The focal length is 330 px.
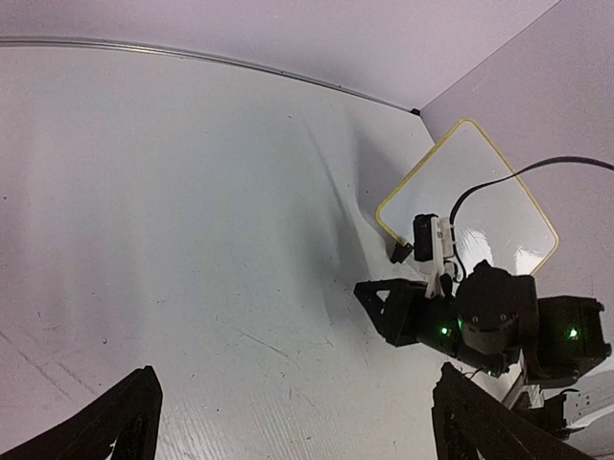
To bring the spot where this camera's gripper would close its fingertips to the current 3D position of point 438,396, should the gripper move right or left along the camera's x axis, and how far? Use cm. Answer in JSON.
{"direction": "right", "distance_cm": 4.5}

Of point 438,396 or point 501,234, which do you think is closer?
point 438,396

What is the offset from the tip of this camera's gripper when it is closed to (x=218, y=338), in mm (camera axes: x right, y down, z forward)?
(-78, 58, 201)

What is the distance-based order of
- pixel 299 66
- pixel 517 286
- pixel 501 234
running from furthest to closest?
pixel 299 66
pixel 501 234
pixel 517 286

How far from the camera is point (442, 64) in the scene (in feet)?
2.184

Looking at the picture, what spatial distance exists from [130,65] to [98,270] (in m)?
0.283

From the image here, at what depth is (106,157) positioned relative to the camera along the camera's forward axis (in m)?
0.302

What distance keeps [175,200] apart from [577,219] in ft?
2.526

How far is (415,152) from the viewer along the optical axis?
69.1 centimetres

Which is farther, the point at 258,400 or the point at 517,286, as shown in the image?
the point at 258,400

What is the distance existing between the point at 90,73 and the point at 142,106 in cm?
9.1

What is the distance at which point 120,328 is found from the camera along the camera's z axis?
248 mm

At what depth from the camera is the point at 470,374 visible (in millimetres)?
484

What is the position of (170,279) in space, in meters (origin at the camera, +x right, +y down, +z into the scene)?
(-0.123, 0.053, 0.293)

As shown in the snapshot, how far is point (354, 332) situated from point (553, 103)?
67.5 centimetres

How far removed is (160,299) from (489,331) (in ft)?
0.919

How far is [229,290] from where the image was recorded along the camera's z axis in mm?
322

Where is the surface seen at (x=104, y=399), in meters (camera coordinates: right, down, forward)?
(-0.052, 0.047, 0.068)

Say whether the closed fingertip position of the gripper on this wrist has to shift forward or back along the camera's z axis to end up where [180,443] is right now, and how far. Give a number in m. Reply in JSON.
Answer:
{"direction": "forward", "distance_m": 0.137}

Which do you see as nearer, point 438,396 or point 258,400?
point 438,396

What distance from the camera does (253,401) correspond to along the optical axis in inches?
11.19

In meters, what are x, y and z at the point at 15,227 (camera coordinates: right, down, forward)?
(-0.260, 0.003, 0.222)

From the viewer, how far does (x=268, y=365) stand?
1.015 feet

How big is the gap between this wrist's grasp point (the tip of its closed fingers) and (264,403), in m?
0.235

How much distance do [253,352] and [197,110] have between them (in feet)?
0.996

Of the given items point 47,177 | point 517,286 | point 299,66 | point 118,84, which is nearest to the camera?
point 517,286

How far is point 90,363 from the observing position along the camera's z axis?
221mm
